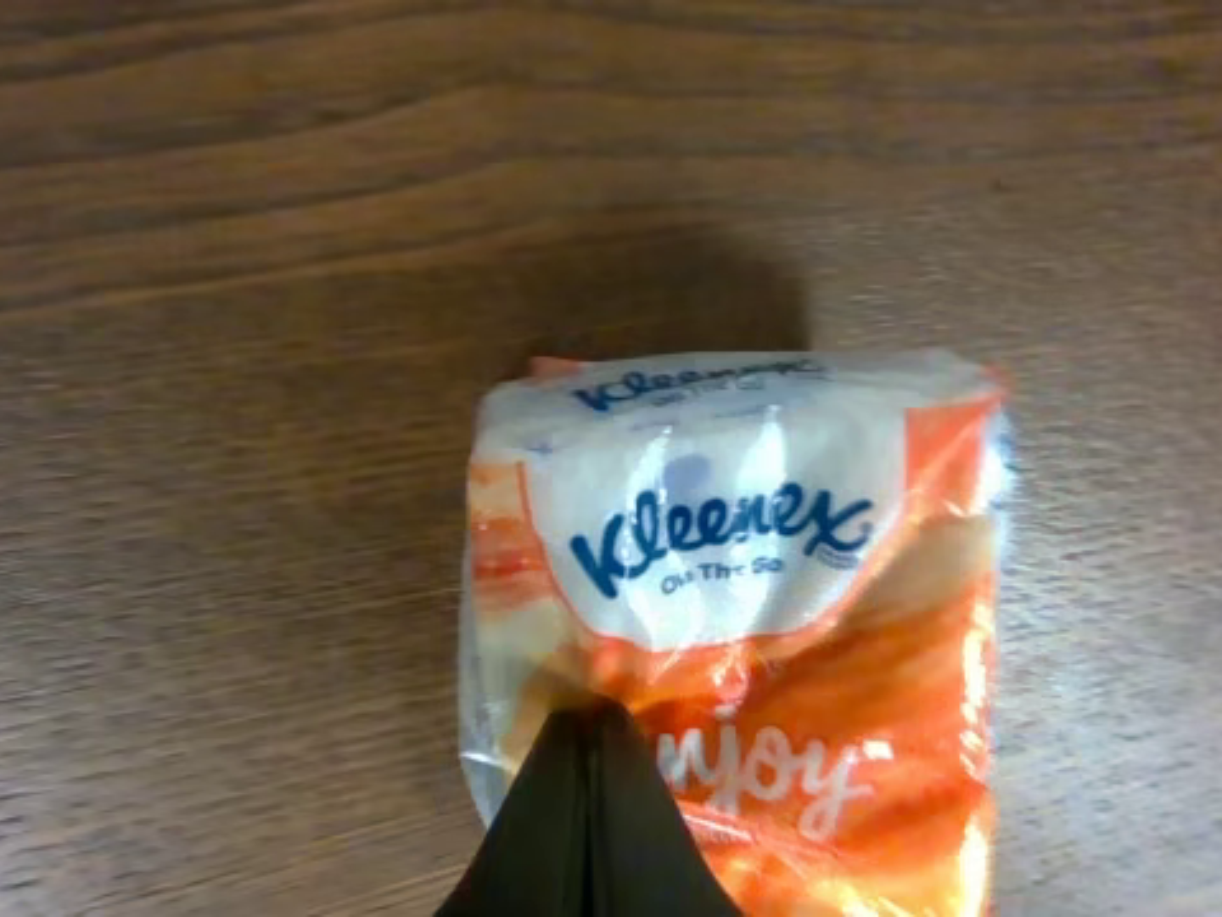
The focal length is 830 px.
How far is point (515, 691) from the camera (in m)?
0.090
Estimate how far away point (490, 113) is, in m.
0.092
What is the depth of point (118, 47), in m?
0.083
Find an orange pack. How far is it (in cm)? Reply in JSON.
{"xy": [737, 500], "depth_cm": 8.4}
